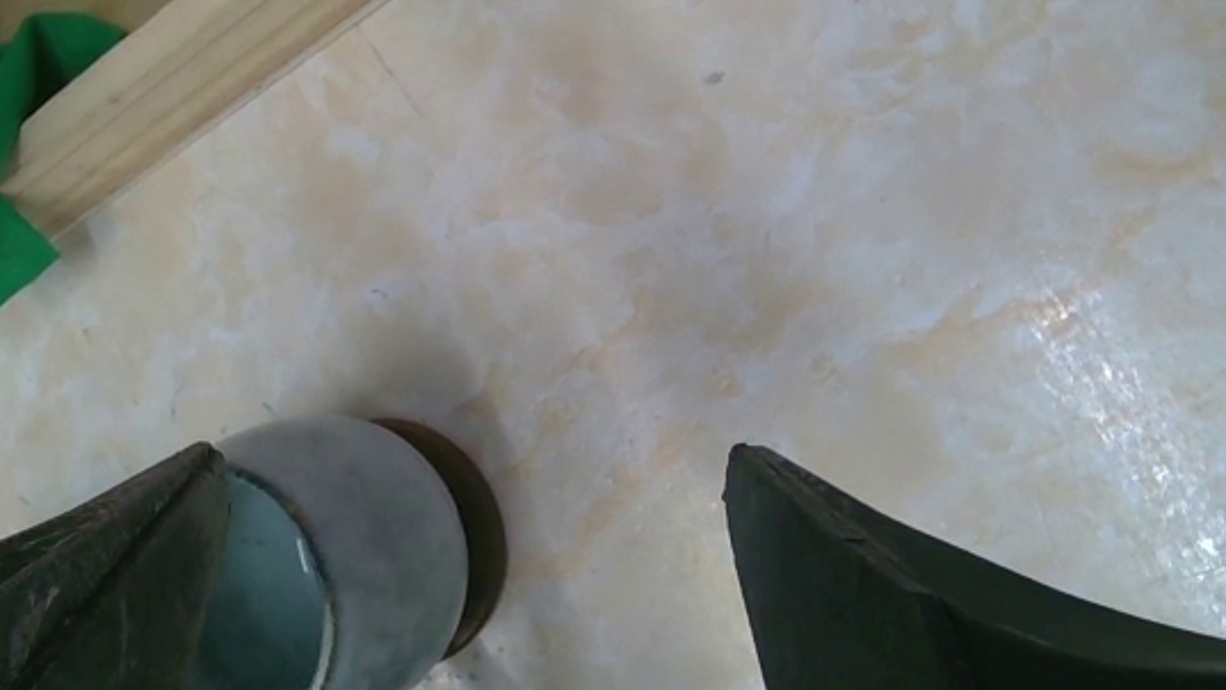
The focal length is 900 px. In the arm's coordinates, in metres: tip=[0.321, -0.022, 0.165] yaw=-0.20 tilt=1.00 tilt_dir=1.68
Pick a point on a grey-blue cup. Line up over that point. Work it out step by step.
Grey-blue cup: pixel (336, 597)
Where the gripper would land: (687, 425)
Offset right in the image ≈ -0.070 m
Offset up in the image ≈ -0.043 m
Image right, in the arm's axes = (cos(yaw), sin(yaw)) = (cos(-0.20), sin(-0.20)) = (0.980, -0.199)
Image up, in the arm's axes = (-sin(yaw), cos(yaw)) = (0.199, 0.980)
Move = offset right × image right + offset up × image up = -0.070 × (0.980, -0.199) + (-0.043) × (0.199, 0.980) = (-0.077, -0.028) m
New position = tip + move = (0.321, -0.022) + (-0.077, -0.028) = (0.244, -0.050) m
Distance to move = √((-0.077)² + (-0.028)²) = 0.082 m
Lined up before the move (within 0.02 m)? 0.082 ≥ 0.02, so no
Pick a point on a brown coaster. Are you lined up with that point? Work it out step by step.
Brown coaster: pixel (469, 490)
Where the gripper would land: (687, 425)
Offset right in the image ≈ -0.076 m
Offset up in the image ≈ -0.025 m
Image right, in the arm's axes = (cos(yaw), sin(yaw)) = (cos(-0.20), sin(-0.20)) = (0.980, -0.199)
Image up, in the arm's axes = (-sin(yaw), cos(yaw)) = (0.199, 0.980)
Move = offset right × image right + offset up × image up = -0.076 × (0.980, -0.199) + (-0.025) × (0.199, 0.980) = (-0.079, -0.009) m
New position = tip + move = (0.321, -0.022) + (-0.079, -0.009) = (0.242, -0.031) m
Distance to move = √((-0.079)² + (-0.009)²) = 0.080 m
Lined up (within 0.02 m)? 0.080 ≥ 0.02, so no
